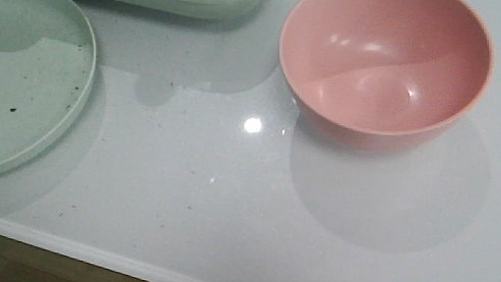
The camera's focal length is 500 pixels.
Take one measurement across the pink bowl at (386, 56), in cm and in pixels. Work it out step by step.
Actual size ≈ 13.1 cm
Edge pixels: (280, 60), (490, 60)
Size in pixels = 490 - 280 = 210 px
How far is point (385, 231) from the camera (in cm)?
32.5
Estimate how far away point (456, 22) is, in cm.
33.3
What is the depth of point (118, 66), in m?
0.393
